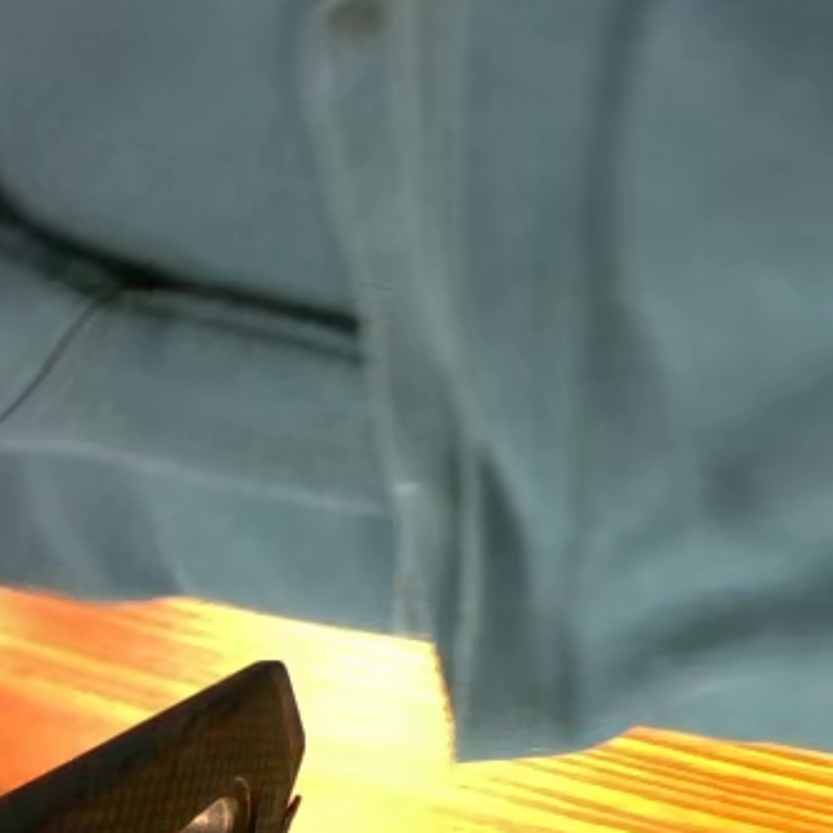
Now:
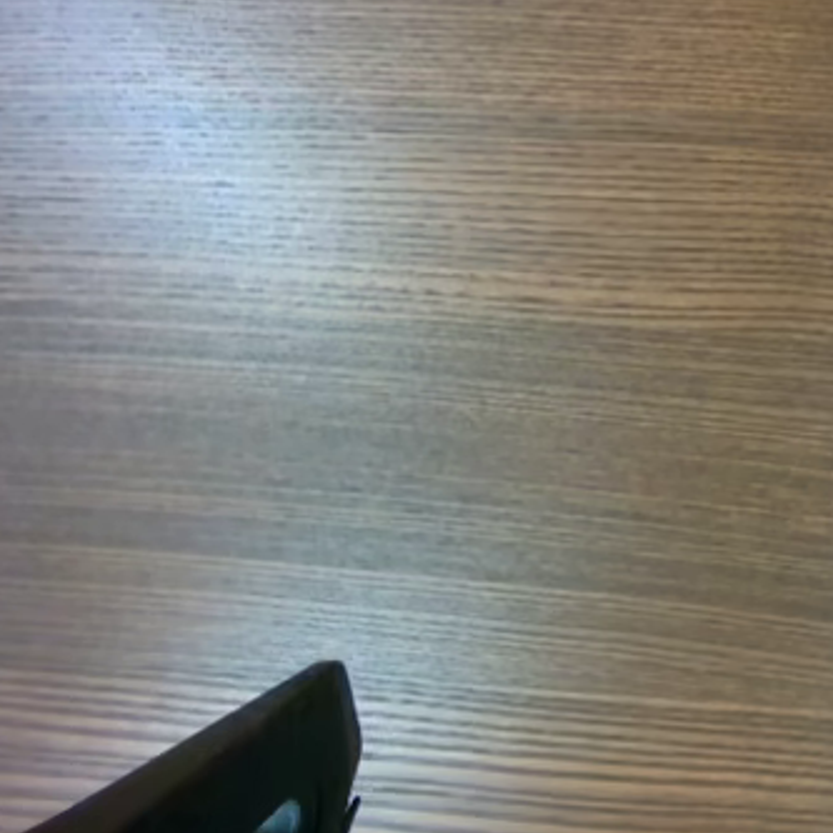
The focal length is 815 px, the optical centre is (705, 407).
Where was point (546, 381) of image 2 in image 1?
out of view
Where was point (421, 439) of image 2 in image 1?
[706, 275]
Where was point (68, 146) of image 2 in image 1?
out of view
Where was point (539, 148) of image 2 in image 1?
out of view
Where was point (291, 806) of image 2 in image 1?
on the gripper
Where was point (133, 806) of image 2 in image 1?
on the gripper
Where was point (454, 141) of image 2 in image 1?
out of view
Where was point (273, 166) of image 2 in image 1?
out of view
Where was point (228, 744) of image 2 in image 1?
on the gripper
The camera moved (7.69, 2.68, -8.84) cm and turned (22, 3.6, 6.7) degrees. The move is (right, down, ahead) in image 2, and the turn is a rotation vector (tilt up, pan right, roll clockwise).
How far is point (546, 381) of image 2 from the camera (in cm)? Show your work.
Same point in image 1: out of view, so can't triangulate
Depth by eye ≈ 24.0 cm
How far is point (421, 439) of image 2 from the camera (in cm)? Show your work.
Same point in image 1: (706, 275)
Lens distortion: small
Without the rotation = (706, 275) rotated by (-22, -3.6, -6.7) degrees = (657, 595)
Parallax in x = 657 - 421 = 236 px
Pixels from centre = 657 - 705 = -48 px
Depth = (focal length * move right - pixels from centre * move ahead) / parallax = (815 * 7.69 - (-48) * (-8.84)) / 236 = (6267.35 - 424.32) / 236 = 5843.03 / 236 = 24.8 cm
